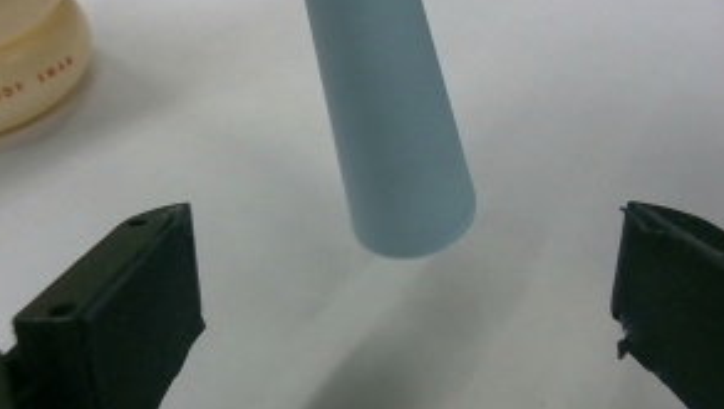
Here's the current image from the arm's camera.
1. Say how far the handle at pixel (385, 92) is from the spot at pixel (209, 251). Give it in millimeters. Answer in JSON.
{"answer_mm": 92}
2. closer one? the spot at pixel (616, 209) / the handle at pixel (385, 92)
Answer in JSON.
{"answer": "handle at pixel (385, 92)"}
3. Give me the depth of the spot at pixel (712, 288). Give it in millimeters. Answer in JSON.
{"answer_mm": 77}
